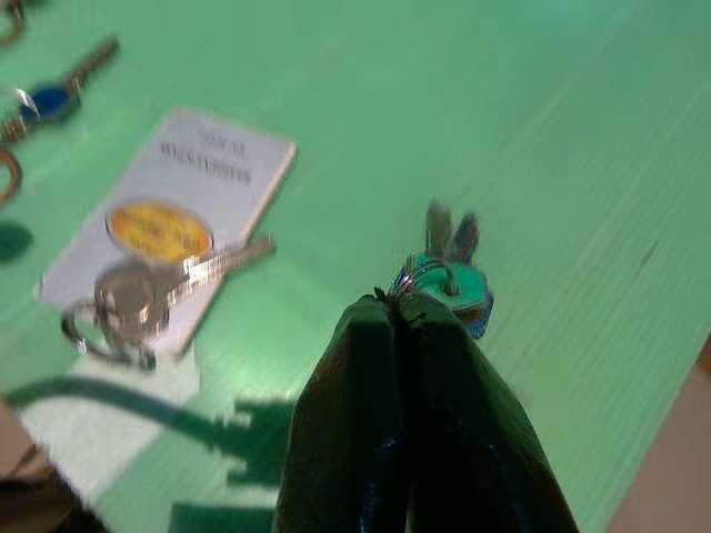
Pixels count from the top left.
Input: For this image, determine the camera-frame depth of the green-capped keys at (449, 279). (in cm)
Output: about 13.3 cm
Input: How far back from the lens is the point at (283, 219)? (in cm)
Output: about 14.6 cm
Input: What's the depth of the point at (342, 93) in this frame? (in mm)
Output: about 167 mm
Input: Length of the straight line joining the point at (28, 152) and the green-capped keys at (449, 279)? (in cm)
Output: about 15.2 cm
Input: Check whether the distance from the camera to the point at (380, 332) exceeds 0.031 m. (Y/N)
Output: Y
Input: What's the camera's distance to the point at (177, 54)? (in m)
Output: about 0.176 m
